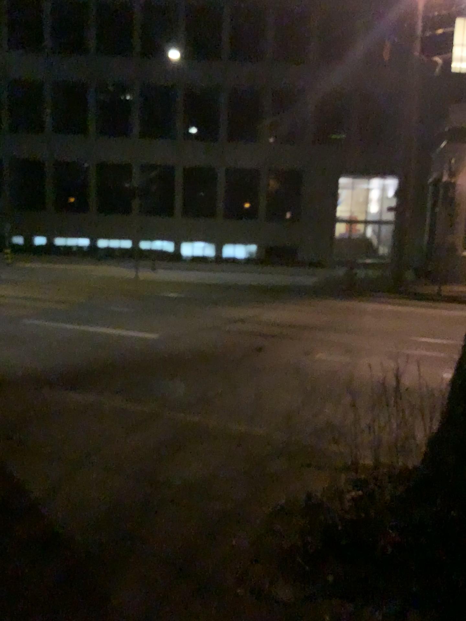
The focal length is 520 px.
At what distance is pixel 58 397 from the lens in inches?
194

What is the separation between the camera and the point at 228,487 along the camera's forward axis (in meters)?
3.06

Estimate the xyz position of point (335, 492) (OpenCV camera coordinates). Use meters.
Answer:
(0.55, 1.01, 2.81)

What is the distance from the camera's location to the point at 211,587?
2172mm

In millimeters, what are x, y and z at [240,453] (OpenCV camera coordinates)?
(58, 1058, 3689)

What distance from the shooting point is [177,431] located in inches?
163

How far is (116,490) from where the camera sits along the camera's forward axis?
2.99 m

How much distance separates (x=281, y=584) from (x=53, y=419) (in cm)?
273

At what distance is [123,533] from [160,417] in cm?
198

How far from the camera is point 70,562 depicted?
2332 mm

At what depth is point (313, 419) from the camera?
4703 millimetres

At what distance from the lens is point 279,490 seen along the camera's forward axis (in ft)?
9.94

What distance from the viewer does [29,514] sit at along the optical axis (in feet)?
8.81

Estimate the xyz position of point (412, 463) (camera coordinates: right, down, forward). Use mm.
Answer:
(972, 860, 2816)
